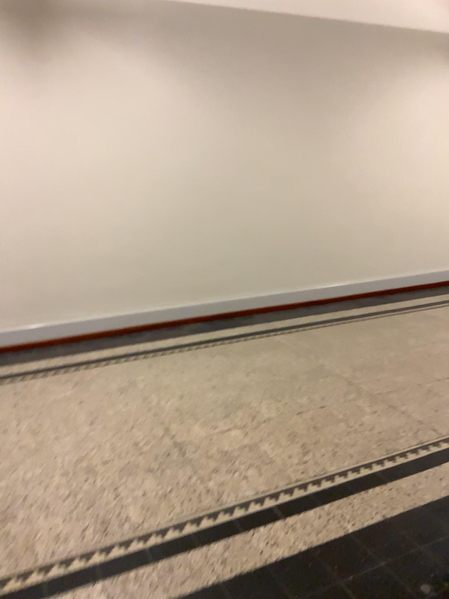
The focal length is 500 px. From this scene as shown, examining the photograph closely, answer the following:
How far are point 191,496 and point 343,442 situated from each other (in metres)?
0.95

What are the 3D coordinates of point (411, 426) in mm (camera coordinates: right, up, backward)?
(1136, -803, -3004)

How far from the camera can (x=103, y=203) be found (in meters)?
4.60

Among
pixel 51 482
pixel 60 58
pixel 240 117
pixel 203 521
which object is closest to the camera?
pixel 203 521

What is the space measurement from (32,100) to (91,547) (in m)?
3.56

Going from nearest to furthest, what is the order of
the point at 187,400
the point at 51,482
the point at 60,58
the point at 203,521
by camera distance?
the point at 203,521 → the point at 51,482 → the point at 187,400 → the point at 60,58

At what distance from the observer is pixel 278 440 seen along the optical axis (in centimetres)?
286

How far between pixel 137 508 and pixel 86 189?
3.05m

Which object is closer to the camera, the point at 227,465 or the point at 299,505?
the point at 299,505

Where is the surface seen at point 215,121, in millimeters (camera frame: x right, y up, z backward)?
(-83, 1686, -4898)

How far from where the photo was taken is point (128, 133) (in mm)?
4562

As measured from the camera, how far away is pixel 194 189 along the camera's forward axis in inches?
195

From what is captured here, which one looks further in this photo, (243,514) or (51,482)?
(51,482)

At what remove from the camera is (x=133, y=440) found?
9.50 ft

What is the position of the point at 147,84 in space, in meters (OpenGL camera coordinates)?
(-0.70, 1.91, -4.54)

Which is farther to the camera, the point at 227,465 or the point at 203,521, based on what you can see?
the point at 227,465

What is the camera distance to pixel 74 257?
4.59 meters

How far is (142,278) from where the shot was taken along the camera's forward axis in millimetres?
4906

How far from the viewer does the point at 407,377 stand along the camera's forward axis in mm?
3740

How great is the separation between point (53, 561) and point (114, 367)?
6.89 ft

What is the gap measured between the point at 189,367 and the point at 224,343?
2.06 ft

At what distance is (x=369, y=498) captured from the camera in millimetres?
2346

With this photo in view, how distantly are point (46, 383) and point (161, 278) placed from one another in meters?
1.66
